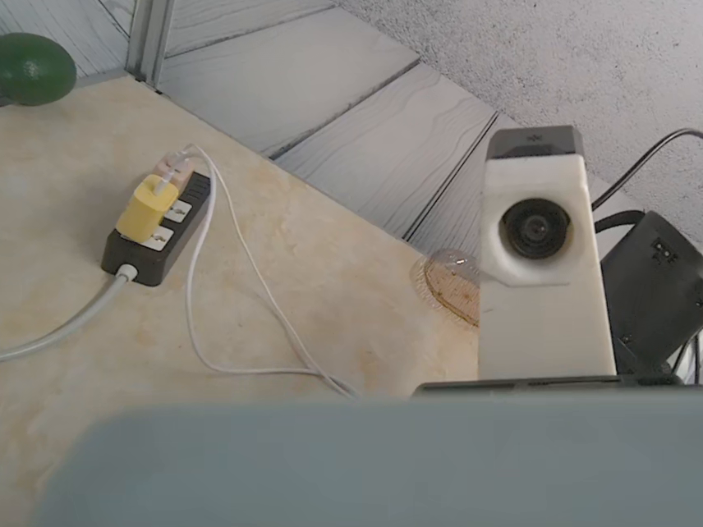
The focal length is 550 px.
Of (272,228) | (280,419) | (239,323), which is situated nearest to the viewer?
(280,419)

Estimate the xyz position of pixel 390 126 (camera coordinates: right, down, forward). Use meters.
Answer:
(0.064, -0.180, 0.808)

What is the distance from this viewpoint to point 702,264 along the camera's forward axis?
218 mm

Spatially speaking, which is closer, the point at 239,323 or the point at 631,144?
the point at 239,323

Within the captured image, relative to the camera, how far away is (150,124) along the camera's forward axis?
755 mm

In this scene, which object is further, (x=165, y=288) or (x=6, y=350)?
(x=165, y=288)

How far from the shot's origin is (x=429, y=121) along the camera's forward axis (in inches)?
30.96

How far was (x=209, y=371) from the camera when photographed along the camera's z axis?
0.52 m

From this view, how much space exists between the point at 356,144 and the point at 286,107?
10.6cm

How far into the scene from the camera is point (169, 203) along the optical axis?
553 millimetres

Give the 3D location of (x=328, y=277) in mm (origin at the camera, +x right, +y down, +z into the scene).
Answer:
(-17, 17, 664)

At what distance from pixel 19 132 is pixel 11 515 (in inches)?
15.09

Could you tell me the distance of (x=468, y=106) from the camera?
75.8 cm

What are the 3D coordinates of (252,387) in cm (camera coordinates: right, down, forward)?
(-7.7, 10.3, 51.9)

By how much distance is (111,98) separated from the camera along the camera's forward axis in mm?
763

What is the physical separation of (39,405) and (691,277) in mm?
435

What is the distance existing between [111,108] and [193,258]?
0.808 ft

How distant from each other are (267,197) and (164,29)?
271 millimetres

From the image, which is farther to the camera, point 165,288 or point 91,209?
point 91,209

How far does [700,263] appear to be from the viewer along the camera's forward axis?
0.22 meters

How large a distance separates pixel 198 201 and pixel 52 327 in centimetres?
17.8

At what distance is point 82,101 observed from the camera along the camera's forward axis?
0.74 m

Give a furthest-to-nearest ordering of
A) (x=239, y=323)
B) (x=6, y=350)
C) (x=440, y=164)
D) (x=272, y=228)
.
(x=440, y=164)
(x=272, y=228)
(x=239, y=323)
(x=6, y=350)
